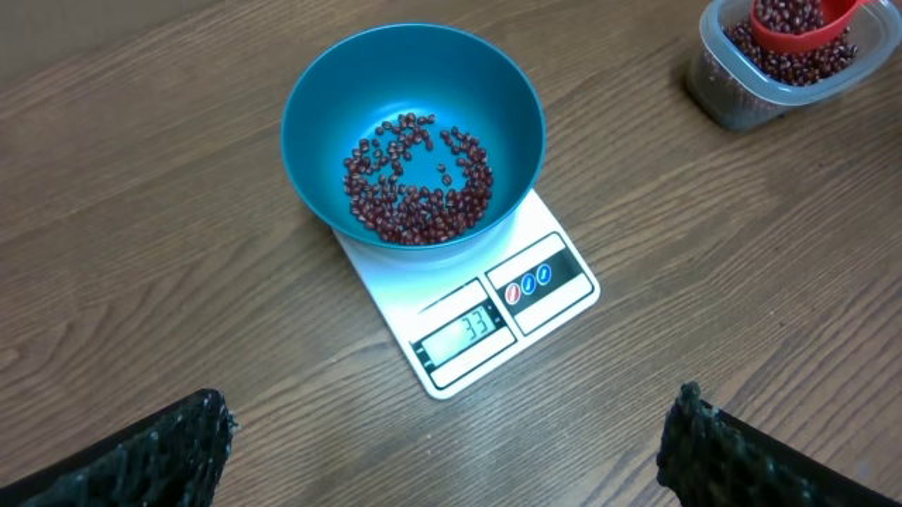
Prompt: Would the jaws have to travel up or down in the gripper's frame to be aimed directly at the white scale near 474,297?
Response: Go down.

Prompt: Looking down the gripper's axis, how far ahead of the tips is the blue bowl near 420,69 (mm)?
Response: That'd be 297 millimeters.

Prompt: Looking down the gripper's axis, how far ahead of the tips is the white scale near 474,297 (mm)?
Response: That'd be 218 millimeters.

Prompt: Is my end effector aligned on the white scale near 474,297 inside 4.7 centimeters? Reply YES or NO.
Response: NO

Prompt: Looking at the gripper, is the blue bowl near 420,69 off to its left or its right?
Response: The answer is left.

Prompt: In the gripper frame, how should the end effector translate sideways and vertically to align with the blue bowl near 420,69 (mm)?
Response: It's 24 millimeters left and 46 millimeters up in the gripper's frame.

